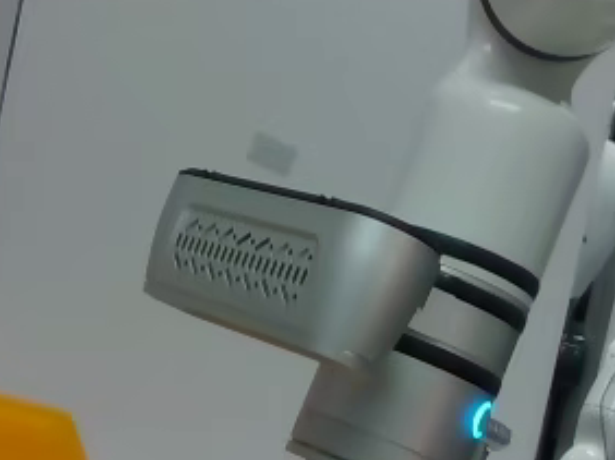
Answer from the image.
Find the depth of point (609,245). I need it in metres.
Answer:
~2.419 meters
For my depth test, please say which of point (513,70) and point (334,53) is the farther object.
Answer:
point (334,53)
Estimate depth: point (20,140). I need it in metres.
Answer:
~0.903 meters
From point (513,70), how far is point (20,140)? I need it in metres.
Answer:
~0.499 meters
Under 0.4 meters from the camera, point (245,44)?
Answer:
no
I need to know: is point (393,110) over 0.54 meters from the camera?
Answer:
yes
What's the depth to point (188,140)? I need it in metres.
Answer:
~0.884 meters
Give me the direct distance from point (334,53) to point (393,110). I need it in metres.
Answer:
~0.053 meters
